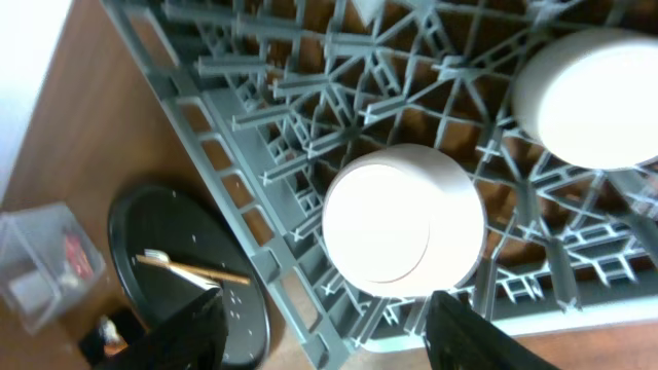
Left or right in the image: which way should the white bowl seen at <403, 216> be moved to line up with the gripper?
left
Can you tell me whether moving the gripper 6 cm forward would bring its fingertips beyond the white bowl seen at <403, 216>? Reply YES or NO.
NO
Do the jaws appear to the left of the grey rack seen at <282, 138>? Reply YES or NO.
NO
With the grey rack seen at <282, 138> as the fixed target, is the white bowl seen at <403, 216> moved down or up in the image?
up
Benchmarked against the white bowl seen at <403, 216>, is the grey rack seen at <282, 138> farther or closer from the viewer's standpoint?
farther
